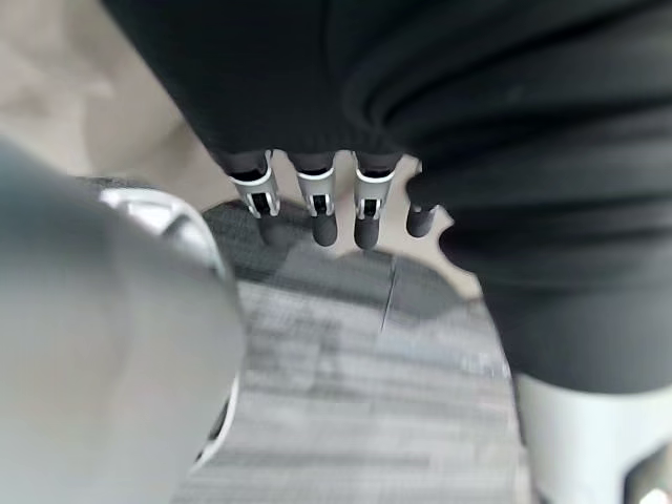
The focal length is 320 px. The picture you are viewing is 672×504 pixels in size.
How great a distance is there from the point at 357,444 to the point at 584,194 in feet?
2.146

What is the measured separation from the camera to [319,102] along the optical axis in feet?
0.242

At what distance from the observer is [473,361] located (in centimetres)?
67.8

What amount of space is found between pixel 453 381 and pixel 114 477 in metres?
0.655

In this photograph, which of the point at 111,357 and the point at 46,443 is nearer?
the point at 46,443

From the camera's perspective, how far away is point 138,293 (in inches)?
5.01

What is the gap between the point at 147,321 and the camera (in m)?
0.130

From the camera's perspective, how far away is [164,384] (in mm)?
138

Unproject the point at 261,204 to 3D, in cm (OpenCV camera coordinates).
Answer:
(-4.0, -2.8, 15.4)

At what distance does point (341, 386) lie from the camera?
59.7 centimetres

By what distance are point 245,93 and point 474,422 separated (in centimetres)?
77.2

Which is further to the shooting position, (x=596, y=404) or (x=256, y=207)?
(x=256, y=207)

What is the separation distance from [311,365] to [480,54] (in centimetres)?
57.8

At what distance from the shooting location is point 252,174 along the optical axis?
127 mm

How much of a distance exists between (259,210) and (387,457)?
628 mm

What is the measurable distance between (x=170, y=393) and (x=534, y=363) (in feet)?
0.468

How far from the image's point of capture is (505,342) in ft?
0.286

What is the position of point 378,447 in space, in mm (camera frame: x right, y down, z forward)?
(65, 359, 615)

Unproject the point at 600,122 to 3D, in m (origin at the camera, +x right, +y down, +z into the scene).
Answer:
(0.040, -0.022, 0.049)

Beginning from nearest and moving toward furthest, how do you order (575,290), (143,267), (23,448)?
(575,290), (23,448), (143,267)

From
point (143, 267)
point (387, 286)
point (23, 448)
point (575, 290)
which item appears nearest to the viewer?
point (575, 290)

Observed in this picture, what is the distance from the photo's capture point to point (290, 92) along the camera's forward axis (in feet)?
0.237

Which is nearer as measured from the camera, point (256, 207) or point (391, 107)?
point (391, 107)
